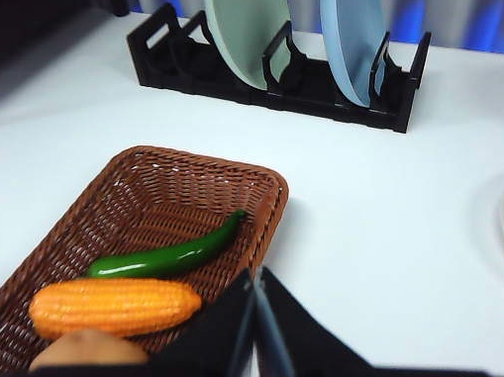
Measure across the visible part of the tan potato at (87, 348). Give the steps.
Real span ~ 6.8 cm
Edges: (41, 351), (136, 345)
Span in pixels = sqrt((136 - 41)**2 + (351 - 345)**2) = 95 px
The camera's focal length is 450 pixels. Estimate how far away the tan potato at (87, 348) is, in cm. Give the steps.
Depth = focal length * real span / span in pixels = 450 * 6.8 / 95 = 32.2 cm
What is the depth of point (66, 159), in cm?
58.5
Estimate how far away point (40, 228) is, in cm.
50.3
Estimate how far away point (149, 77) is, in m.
0.686
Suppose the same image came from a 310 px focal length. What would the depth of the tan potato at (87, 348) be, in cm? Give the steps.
Depth = focal length * real span / span in pixels = 310 * 6.8 / 95 = 22.2 cm
